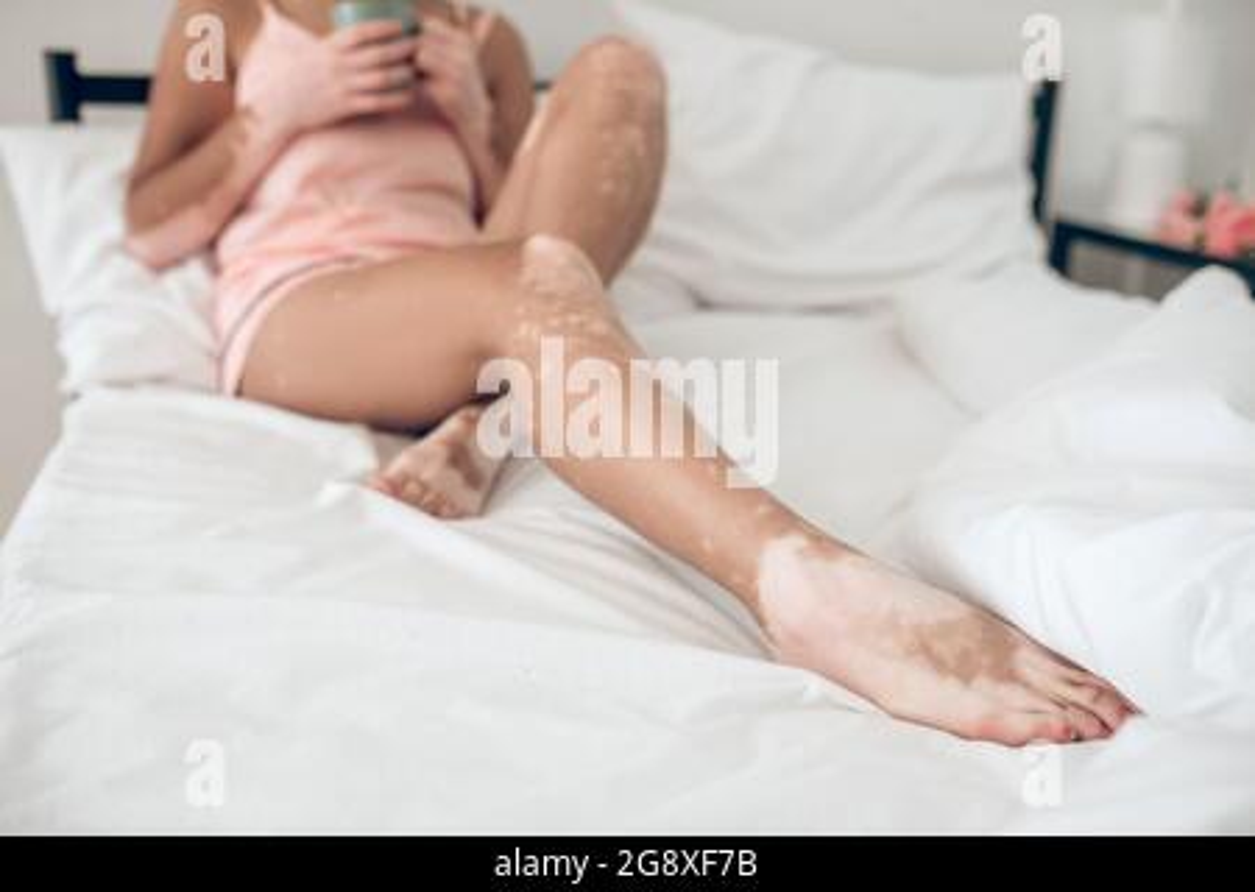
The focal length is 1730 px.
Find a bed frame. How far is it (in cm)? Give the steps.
Position in the image: (138, 93)
Edges: (54, 85), (1050, 143)
Size in pixels = √((1050 - 54)² + (143 - 85)²) = 998 px
Real size ≈ 150.0 cm
Depth = focal length × real size / size in pixels = 1730 × 150.0 / 998 = 260.0 cm
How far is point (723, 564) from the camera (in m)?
1.61
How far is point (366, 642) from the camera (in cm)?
152.3
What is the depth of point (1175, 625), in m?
1.44
